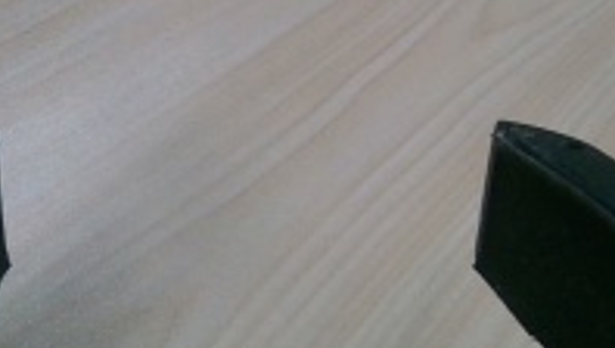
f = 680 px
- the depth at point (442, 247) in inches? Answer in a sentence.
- The depth is 7.3 inches.
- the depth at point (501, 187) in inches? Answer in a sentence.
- The depth is 3.8 inches.
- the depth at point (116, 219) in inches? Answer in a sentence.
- The depth is 5.8 inches.
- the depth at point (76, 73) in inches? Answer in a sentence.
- The depth is 6.2 inches.
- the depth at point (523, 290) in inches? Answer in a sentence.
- The depth is 3.8 inches.
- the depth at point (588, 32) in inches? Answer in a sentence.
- The depth is 10.2 inches.
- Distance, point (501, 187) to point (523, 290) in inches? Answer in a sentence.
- The distance is about 0.5 inches.
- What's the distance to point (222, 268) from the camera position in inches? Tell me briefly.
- Depth: 6.1 inches.
